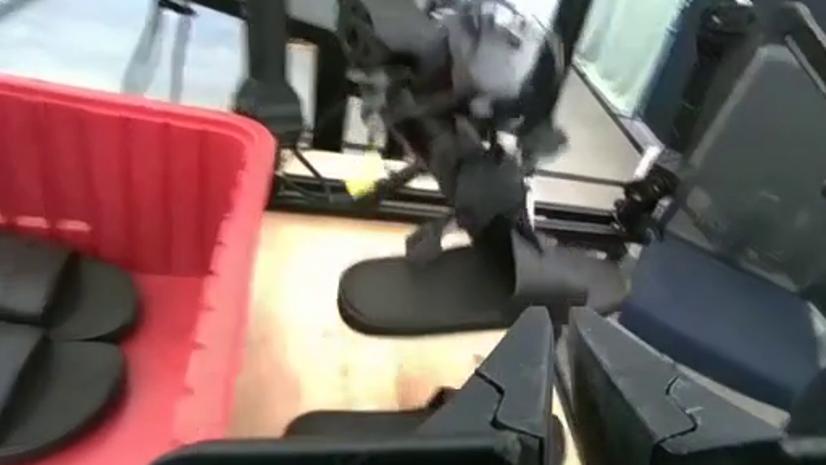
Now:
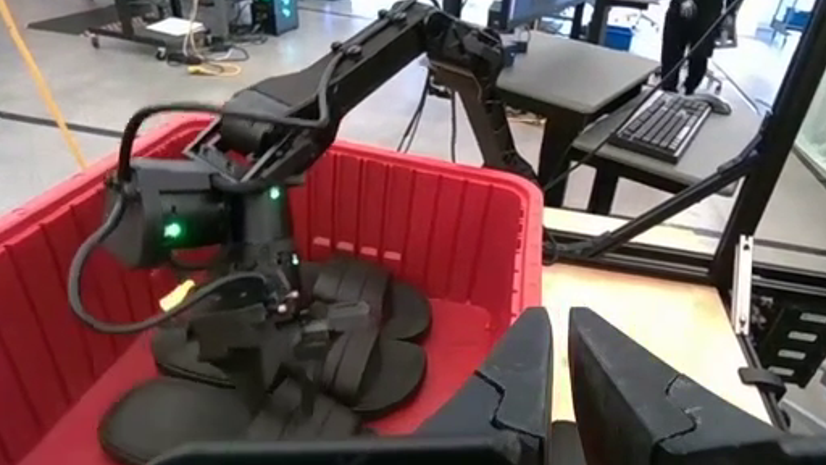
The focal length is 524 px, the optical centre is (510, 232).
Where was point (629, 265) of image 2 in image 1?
[403, 214]
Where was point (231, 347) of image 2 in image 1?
moved
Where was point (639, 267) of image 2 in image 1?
[413, 215]
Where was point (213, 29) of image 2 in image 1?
out of view
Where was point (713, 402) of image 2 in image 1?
on the gripper
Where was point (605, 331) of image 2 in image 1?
on the gripper
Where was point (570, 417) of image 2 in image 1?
[330, 401]
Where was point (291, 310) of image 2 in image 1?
out of view
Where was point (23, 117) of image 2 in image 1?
out of view
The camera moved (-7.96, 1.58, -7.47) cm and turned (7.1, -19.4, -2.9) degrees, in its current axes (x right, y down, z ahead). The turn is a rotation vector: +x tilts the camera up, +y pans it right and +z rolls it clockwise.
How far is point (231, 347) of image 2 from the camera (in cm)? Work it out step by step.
In image 1: it moved, so can't triangulate
Depth by eye ≈ 39.7 cm
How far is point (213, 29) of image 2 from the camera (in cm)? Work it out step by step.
In image 1: out of view, so can't triangulate
Depth by eye ≈ 390.7 cm
